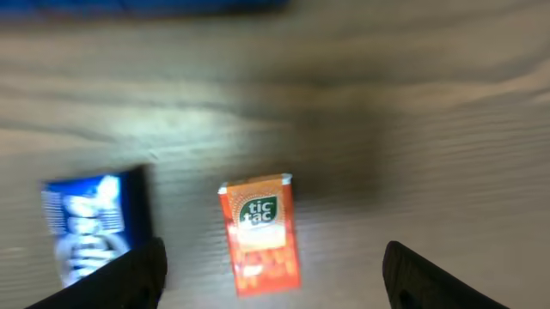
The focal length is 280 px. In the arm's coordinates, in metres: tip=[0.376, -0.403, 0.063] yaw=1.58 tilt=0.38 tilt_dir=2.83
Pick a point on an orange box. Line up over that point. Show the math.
Orange box: pixel (259, 233)
Spot straight below the gripper: (258, 206)
Offset right in the image ≈ 0.001 m
Offset up in the image ≈ -0.016 m
Image right, in the arm's axes = (cos(yaw), sin(yaw)) = (cos(1.58), sin(1.58)) = (-0.009, 1.000)
Image up, in the arm's axes = (-sin(yaw), cos(yaw)) = (-1.000, -0.009)
Move = offset right · image right + offset up · image up = 0.001 · (-0.009, 1.000) + (-0.016) · (-1.000, -0.009) = (0.016, 0.001) m
New position = tip + move = (0.376, -0.403) + (0.016, 0.001) = (0.392, -0.402) m
Length of the move = √(0.016² + 0.001²) = 0.016 m
Lined up before moving (within 0.02 m)? 0.016 < 0.02, so yes
